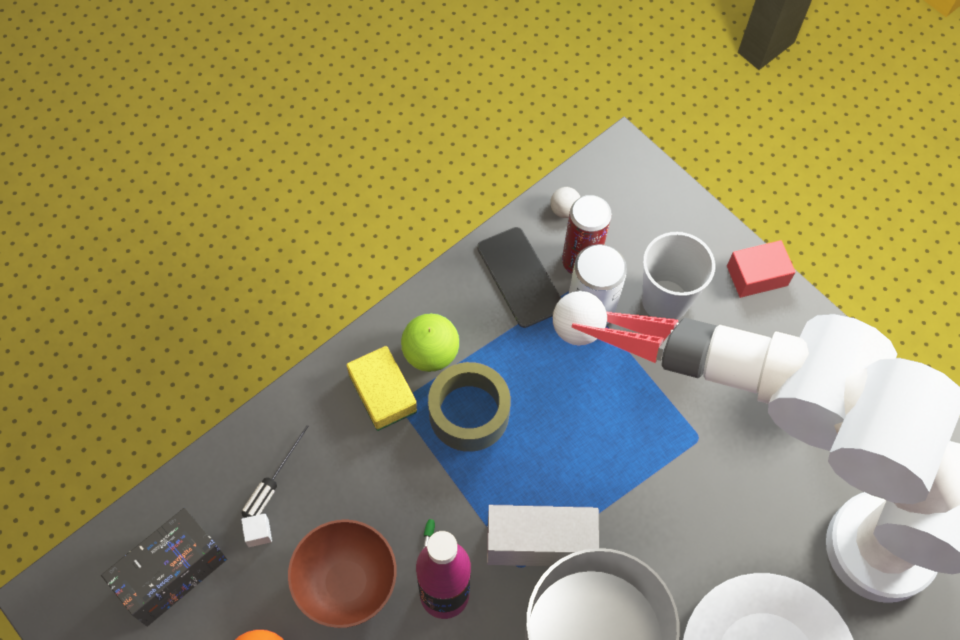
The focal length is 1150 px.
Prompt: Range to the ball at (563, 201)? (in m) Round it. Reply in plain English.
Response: The z-distance from the camera to the ball at (563, 201) is 1.6m.

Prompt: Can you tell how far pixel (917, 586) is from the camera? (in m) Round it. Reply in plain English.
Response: Along the camera's viewing axis, pixel (917, 586) is 1.4m out.

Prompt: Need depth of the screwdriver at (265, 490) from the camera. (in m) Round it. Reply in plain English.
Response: The distance from the camera to the screwdriver at (265, 490) is 1.4m.

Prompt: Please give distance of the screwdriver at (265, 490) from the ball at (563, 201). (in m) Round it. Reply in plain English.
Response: The estimated distance from the ball at (563, 201) to the screwdriver at (265, 490) is 0.6m.

